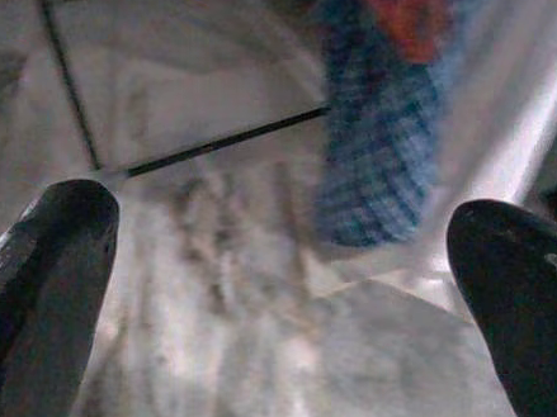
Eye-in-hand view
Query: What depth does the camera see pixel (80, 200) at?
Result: 8.8 centimetres from the camera.
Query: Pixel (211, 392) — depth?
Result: Roughly 77.2 centimetres from the viewpoint.
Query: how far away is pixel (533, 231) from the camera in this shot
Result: Pixel (533, 231) sits about 8.1 centimetres away.
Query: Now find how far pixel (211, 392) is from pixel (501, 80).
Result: It's about 57.8 centimetres.
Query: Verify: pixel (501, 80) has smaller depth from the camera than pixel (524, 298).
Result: no
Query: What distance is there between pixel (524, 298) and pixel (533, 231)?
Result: The distance is about 1.0 centimetres.
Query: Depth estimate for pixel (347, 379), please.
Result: It's about 80.4 centimetres away.
